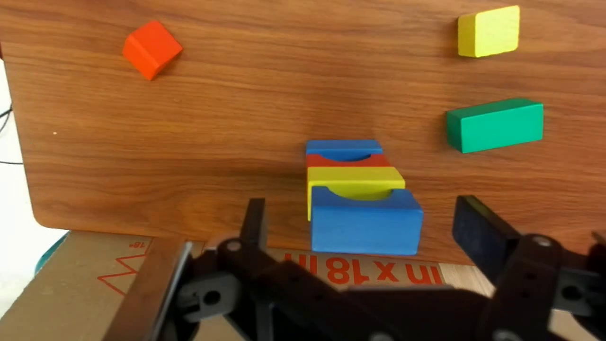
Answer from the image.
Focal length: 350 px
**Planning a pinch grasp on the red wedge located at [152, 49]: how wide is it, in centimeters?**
3.8 cm

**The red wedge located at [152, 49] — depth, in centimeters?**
25.8 cm

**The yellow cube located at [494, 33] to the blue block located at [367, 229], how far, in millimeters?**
164 mm

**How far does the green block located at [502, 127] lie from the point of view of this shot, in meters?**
0.262 m

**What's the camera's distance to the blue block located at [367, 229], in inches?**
7.6 in

